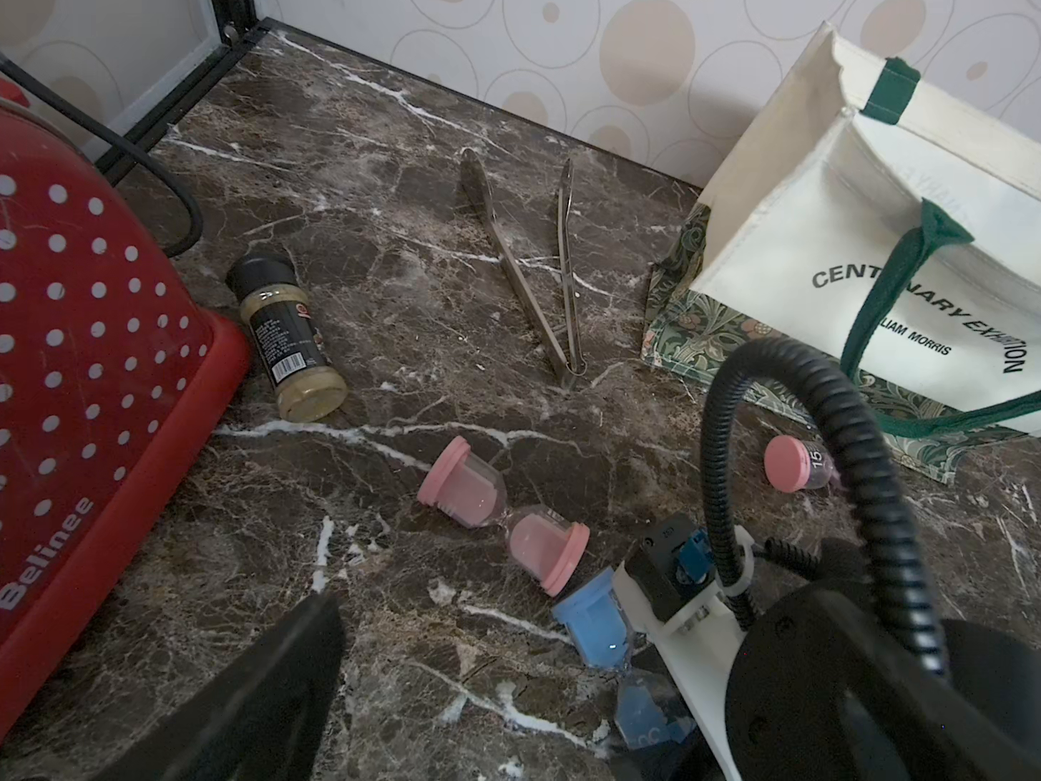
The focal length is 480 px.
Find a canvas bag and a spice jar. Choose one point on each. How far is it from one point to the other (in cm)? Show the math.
Canvas bag: pixel (908, 236), depth ≈ 26.8 cm
Spice jar: pixel (273, 311), depth ≈ 30.4 cm
Offset in the image plane ≈ 37.7 cm
Depth offset = 30.4 − 26.8 = 3.6 cm
Straight-line distance = √(offset in the image plane² + depth offset²) = √(37.7² + 3.6²) = 37.9 cm
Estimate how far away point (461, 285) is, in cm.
41.0
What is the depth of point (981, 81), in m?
0.524
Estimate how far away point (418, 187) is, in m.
0.451
